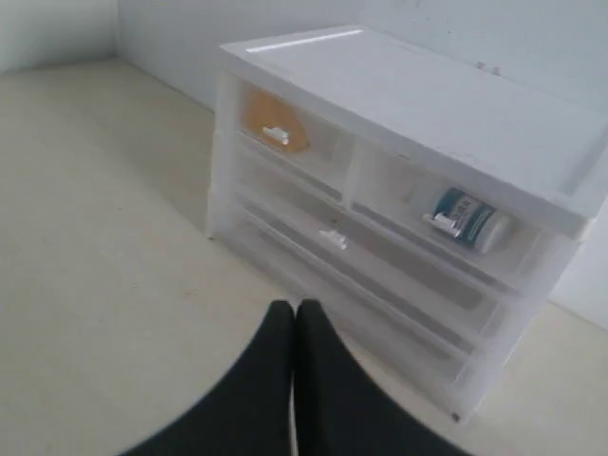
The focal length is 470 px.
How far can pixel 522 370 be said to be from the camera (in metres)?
0.50

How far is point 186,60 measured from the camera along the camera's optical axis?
0.86m

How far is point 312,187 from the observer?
1.477 ft

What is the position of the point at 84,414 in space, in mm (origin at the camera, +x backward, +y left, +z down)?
(-388, 179, 168)

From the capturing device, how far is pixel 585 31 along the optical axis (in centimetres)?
46.5

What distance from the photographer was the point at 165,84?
0.95 m

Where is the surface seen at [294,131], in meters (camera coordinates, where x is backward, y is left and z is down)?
(-0.447, 0.007, -0.075)

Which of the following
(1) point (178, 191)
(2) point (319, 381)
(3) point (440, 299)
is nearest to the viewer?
(2) point (319, 381)

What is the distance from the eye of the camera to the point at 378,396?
7.6 centimetres

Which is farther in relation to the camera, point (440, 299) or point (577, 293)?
point (577, 293)

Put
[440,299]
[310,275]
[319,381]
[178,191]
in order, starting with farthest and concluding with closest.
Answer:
[178,191], [310,275], [440,299], [319,381]

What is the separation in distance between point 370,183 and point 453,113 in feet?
0.34

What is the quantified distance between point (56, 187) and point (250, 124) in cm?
31.8

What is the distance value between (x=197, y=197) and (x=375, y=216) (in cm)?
32.1

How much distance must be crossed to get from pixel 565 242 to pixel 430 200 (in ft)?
0.34

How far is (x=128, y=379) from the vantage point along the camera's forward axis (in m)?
0.42

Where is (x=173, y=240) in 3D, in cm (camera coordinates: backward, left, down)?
(-57.9, 16.0, 3.8)

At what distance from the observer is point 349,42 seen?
0.57 meters

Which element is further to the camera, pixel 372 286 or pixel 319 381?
pixel 372 286

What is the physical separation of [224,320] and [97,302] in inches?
5.13

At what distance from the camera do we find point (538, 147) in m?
0.39

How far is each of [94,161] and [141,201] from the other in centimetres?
12.2
